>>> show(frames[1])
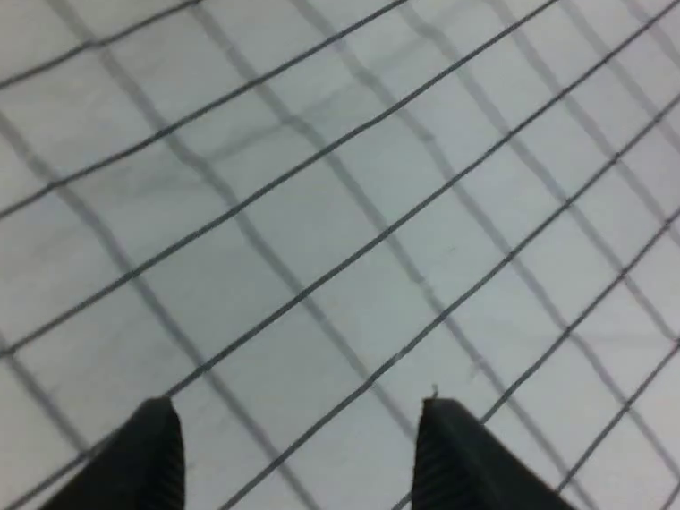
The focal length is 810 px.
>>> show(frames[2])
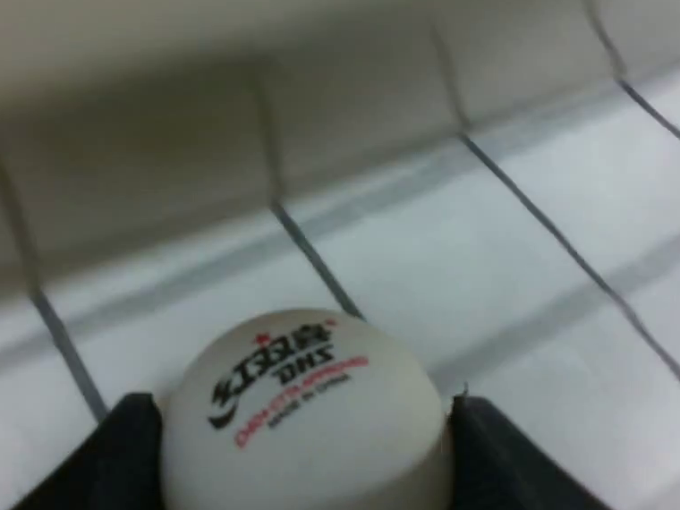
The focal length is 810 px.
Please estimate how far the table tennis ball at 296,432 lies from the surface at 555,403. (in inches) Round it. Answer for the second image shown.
roughly 3 inches
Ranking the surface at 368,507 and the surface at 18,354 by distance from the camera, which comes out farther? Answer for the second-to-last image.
the surface at 368,507
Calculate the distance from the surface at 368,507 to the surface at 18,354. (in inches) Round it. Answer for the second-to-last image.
roughly 5 inches
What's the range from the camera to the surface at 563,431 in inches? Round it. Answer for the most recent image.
roughly 6 inches
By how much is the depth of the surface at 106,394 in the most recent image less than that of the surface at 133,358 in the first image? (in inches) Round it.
5 inches
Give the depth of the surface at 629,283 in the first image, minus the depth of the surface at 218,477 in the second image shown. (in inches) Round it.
12 inches
